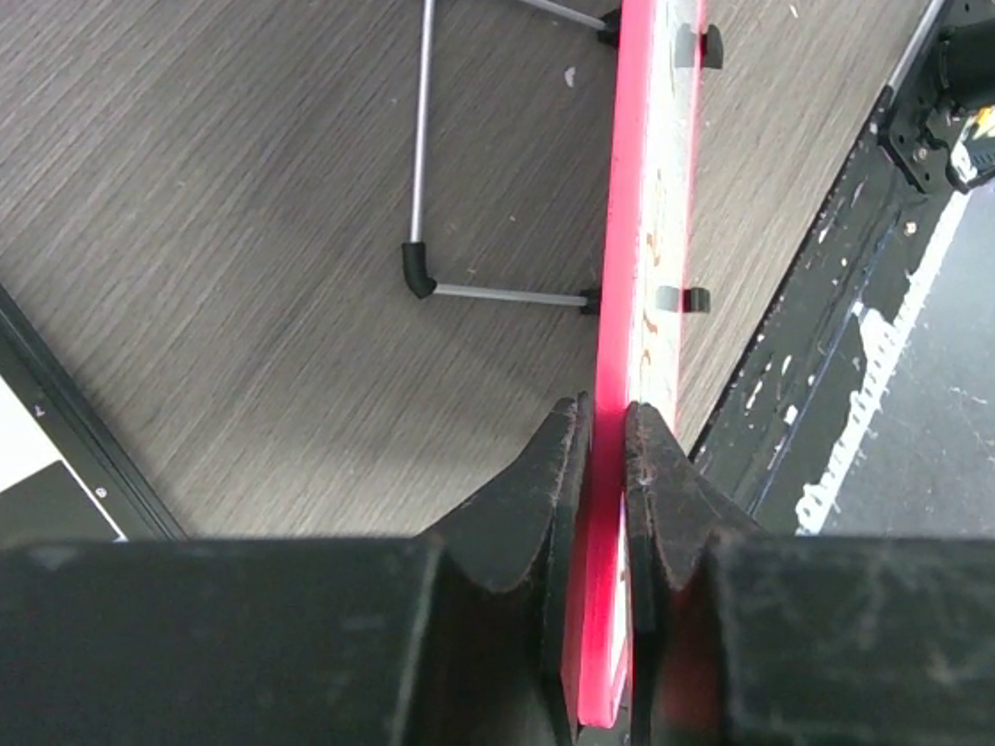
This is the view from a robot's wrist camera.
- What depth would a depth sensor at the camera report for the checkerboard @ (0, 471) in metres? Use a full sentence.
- The checkerboard @ (0, 471) has a depth from the camera of 0.254 meters.
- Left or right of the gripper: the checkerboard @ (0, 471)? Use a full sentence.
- To line up with the checkerboard @ (0, 471), the gripper must shift left.
